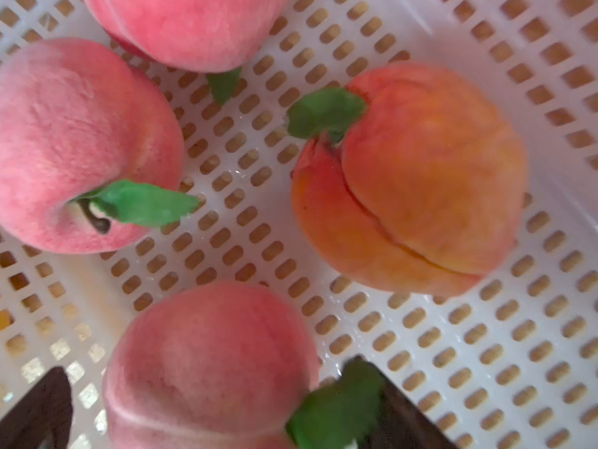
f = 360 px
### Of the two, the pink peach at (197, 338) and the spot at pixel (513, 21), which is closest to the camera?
The pink peach at (197, 338)

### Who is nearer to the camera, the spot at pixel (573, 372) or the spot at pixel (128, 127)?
The spot at pixel (128, 127)

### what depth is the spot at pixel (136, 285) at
0.167 metres

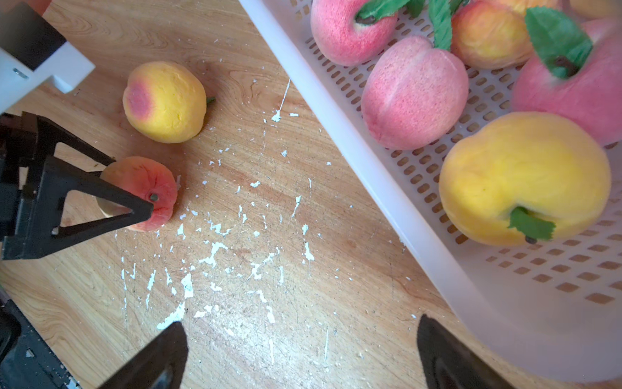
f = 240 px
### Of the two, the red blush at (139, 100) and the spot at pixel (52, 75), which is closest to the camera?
The spot at pixel (52, 75)

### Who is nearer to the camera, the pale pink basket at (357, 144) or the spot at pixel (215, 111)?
The pale pink basket at (357, 144)

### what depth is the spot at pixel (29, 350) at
0.277 metres

